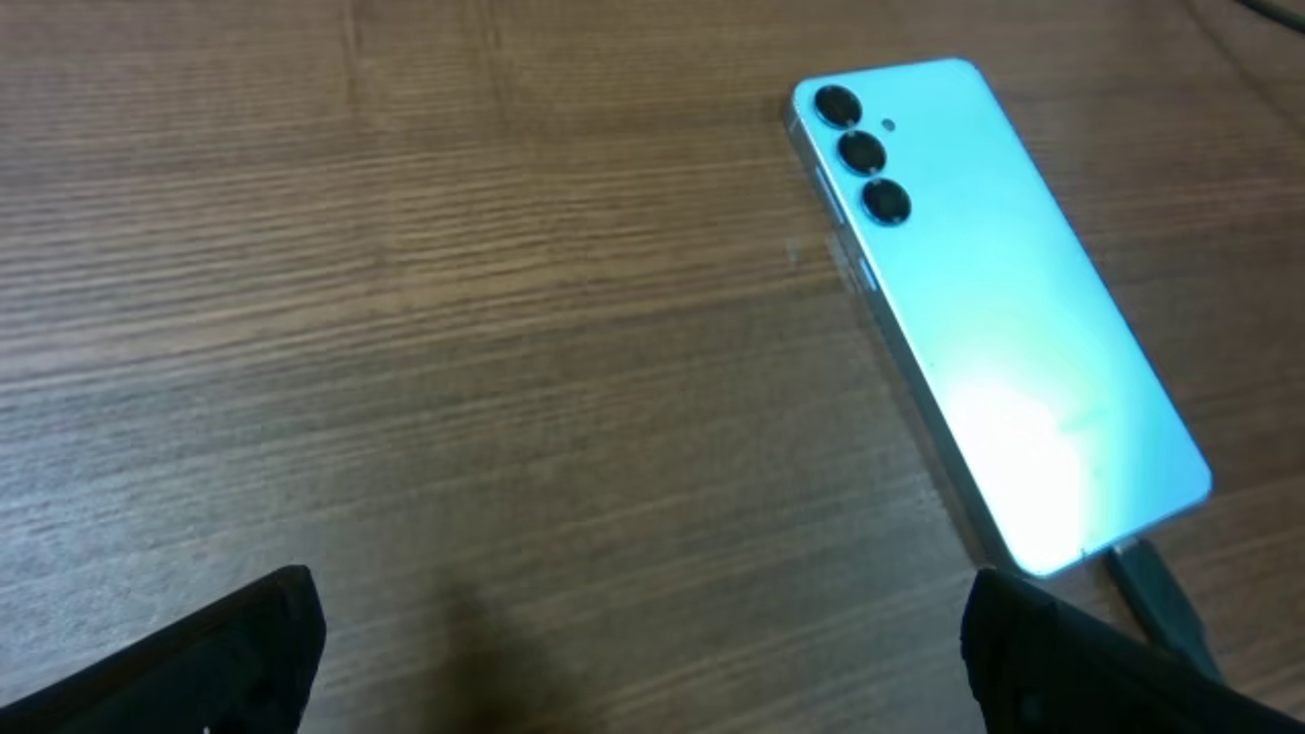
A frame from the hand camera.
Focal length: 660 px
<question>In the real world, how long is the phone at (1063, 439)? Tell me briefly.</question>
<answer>around 14.6 centimetres</answer>
